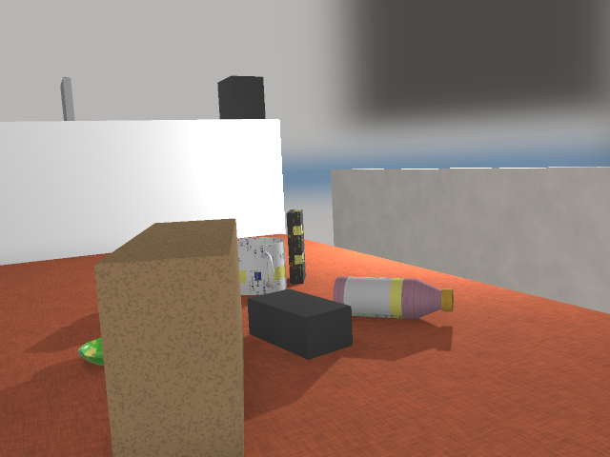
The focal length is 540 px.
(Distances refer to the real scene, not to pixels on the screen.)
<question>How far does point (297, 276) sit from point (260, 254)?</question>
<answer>Roughly 102 millimeters</answer>
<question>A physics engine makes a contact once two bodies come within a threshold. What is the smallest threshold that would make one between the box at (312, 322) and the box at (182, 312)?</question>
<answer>Roughly 29 millimeters</answer>
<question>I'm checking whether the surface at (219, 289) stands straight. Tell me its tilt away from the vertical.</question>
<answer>Roughly 0 degrees</answer>
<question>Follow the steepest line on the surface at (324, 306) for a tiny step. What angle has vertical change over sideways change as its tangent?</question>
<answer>Roughly 0 degrees</answer>
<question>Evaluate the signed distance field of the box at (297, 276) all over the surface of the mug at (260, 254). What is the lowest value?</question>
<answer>Roughly 8 millimeters</answer>
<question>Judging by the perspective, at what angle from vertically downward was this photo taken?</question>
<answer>Roughly 83 degrees</answer>
